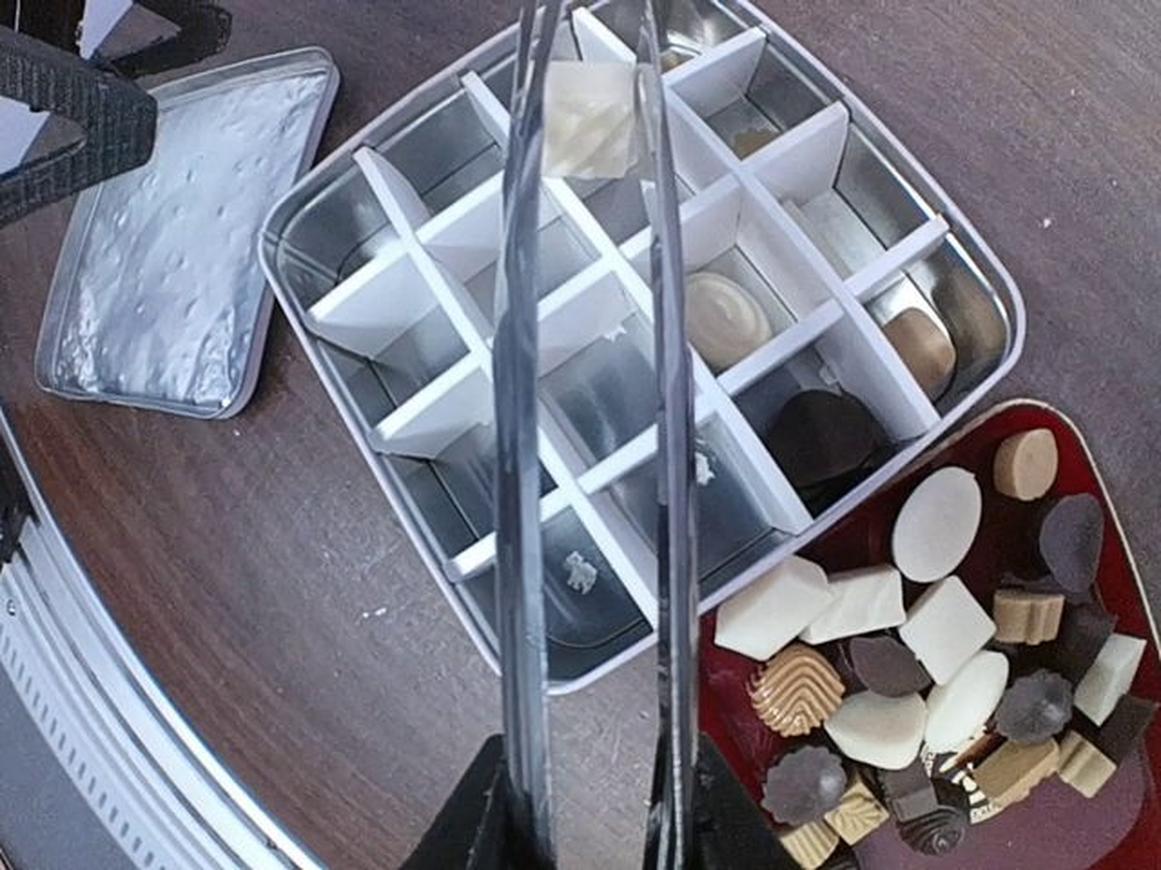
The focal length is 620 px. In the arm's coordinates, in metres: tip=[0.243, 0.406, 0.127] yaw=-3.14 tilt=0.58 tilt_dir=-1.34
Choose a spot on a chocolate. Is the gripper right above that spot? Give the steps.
Chocolate: at (1034, 715)
Spot straight below the gripper: (599, 760)
Gap right in the image ≈ 0.137 m
Gap up in the image ≈ -0.035 m (as if seen from straight overhead; perspective puts the point's pixel above the landing spot)
Image right, in the arm's axes = (cos(yaw), sin(yaw)) = (cos(-3.14), sin(-3.14)) = (-1.000, -0.002)
Image up, in the arm's axes = (-sin(yaw), cos(yaw)) = (0.002, -1.000)
Move = gap right × image right + gap up × image up = 0.137 × (-1.000, -0.002) + (-0.035) × (0.002, -1.000) = (-0.137, 0.035) m
Goal = tip + move = (0.243, 0.406) + (-0.137, 0.035) = (0.106, 0.441) m
Distance to move = √((-0.137)² + 0.035²) = 0.141 m
Lined up (within 0.02 m)? 0.141 ≥ 0.02, so no
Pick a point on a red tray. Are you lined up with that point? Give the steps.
Red tray: at (1029, 825)
Spot straight below the gripper: (599, 760)
Gap right in the image ≈ 0.158 m
Gap up in the image ≈ -0.096 m
Image right, in the arm's axes = (cos(yaw), sin(yaw)) = (cos(-3.14), sin(-3.14)) = (-1.000, -0.002)
Image up, in the arm's axes = (-sin(yaw), cos(yaw)) = (0.002, -1.000)
Move = gap right × image right + gap up × image up = 0.158 × (-1.000, -0.002) + (-0.096) × (0.002, -1.000) = (-0.158, 0.096) m
Goal = tip + move = (0.243, 0.406) + (-0.158, 0.096) = (0.085, 0.502) m
Distance to move = √((-0.158)² + 0.096²) = 0.185 m
Lined up (within 0.02 m)? 0.185 ≥ 0.02, so no
